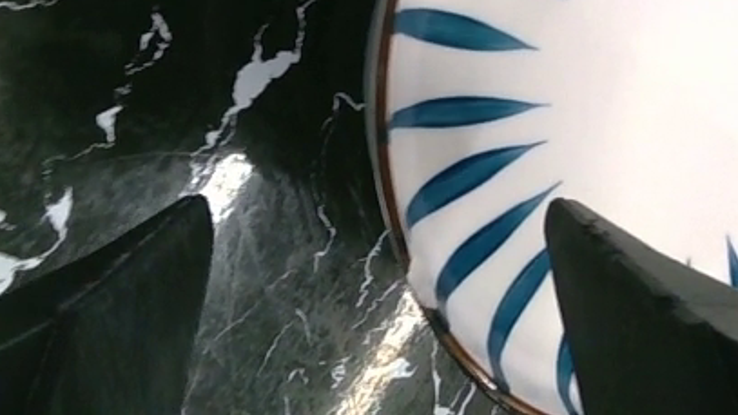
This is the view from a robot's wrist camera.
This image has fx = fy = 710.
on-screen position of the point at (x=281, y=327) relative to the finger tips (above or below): Below.
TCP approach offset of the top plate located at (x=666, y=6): 7.1 cm.
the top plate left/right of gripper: Right.
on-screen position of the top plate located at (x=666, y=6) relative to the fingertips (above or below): Above.
